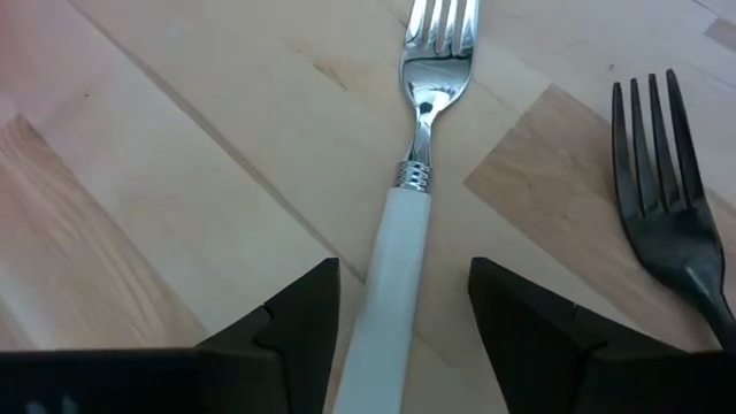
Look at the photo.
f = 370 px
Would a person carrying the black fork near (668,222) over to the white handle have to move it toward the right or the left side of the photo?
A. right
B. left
B. left
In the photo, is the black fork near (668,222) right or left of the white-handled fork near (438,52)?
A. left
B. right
B. right
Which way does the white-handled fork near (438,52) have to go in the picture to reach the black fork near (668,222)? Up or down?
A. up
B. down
B. down
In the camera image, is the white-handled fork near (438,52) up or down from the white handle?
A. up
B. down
A. up
